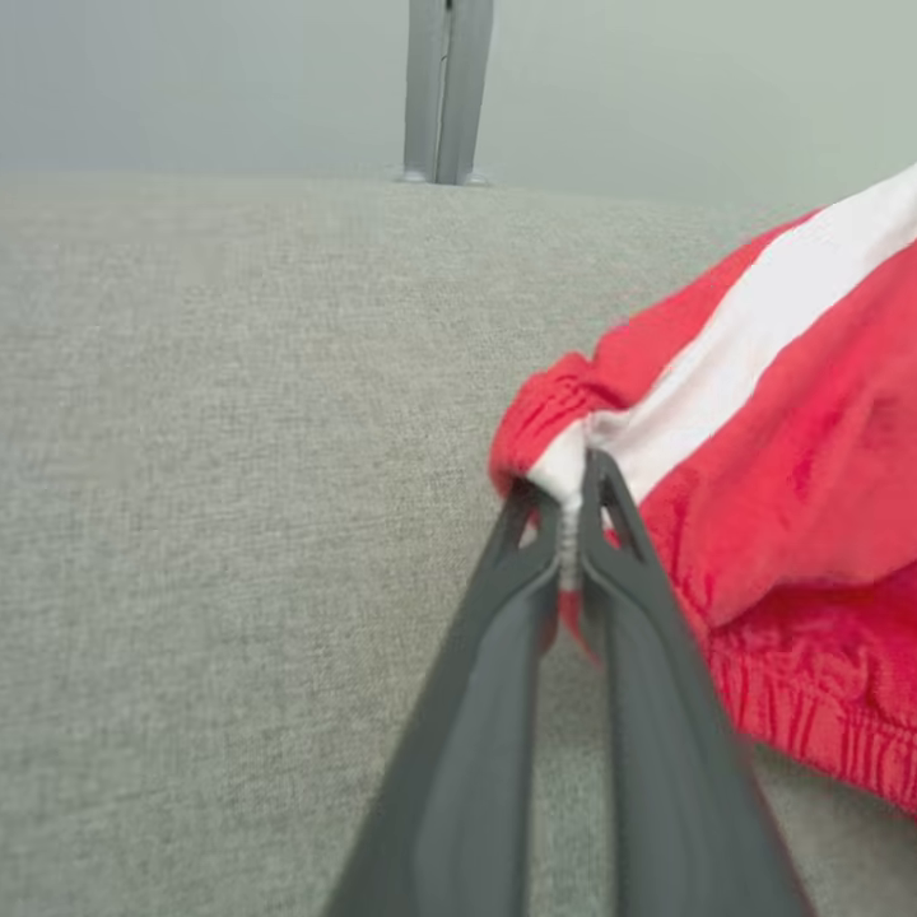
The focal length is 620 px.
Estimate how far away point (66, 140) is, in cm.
52.3
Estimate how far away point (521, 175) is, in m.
0.687
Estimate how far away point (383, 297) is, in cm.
24.2
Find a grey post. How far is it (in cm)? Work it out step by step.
Location: (447, 91)
Edges: (407, 89), (483, 93)
Size in pixels = sqrt((483 - 407)^2 + (93 - 89)^2) = 76 px
Actual size: about 7.4 cm
Depth = focal length * actual size / size in pixels = 620 * 7.4 / 76 = 60.4 cm
